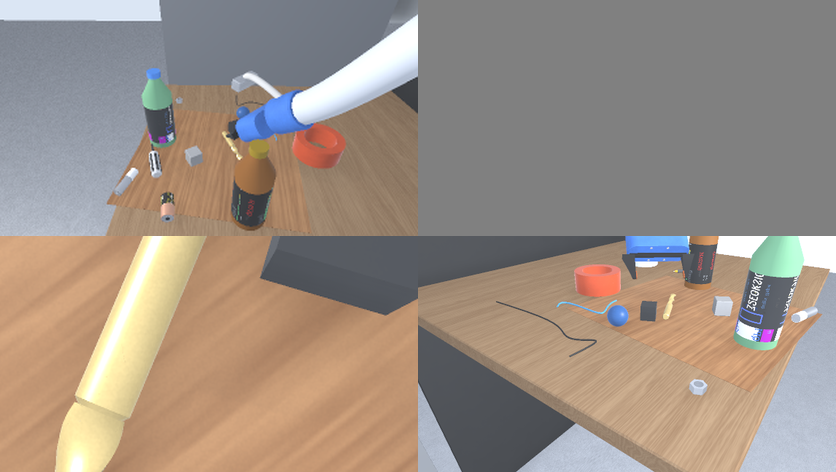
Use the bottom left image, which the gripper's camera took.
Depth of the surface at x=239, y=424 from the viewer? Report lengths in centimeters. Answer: Approximately 17.5 centimeters
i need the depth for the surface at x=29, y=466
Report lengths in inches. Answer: Approximately 6.8 inches
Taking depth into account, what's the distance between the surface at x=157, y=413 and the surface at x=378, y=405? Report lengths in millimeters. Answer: Approximately 50 millimeters
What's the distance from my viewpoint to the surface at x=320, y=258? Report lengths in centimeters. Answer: Approximately 14.9 centimeters
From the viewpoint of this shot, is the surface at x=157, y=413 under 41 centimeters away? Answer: Yes
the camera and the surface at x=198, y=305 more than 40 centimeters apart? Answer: No
